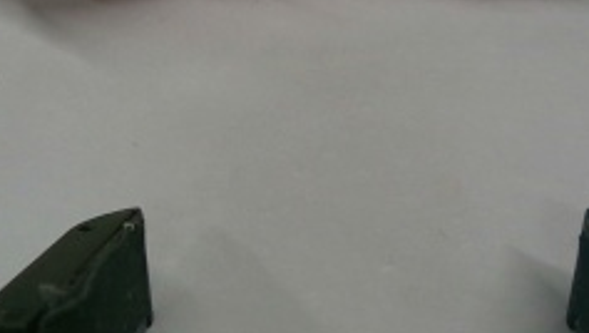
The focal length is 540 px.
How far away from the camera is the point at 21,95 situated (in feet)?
0.445

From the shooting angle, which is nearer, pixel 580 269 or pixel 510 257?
pixel 580 269

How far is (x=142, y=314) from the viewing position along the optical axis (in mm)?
99

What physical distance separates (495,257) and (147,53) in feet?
0.322

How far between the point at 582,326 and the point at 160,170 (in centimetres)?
9.2

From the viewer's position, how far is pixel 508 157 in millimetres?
124

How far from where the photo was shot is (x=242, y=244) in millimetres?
115

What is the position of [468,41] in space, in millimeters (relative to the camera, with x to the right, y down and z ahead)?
(45, -32, 141)

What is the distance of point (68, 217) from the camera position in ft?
0.391

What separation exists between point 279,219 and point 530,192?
5.6 centimetres

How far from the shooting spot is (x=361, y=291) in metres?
0.109

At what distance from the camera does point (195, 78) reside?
0.451 ft

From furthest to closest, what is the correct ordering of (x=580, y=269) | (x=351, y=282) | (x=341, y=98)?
(x=341, y=98), (x=351, y=282), (x=580, y=269)

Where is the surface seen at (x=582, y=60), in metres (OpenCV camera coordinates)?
(0.073, -0.027, 0.137)

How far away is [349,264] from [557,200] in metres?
0.049

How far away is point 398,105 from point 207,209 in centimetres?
5.2

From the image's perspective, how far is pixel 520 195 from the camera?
11.9 cm

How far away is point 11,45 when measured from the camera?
0.144 m

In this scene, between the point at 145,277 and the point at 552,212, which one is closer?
the point at 145,277

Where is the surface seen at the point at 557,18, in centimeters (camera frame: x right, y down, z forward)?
(7.0, -3.9, 14.4)

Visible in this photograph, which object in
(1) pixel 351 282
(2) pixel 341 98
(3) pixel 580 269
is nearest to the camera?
(3) pixel 580 269

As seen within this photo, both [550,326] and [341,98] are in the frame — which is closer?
[550,326]

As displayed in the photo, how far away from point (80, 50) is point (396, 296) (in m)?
0.100
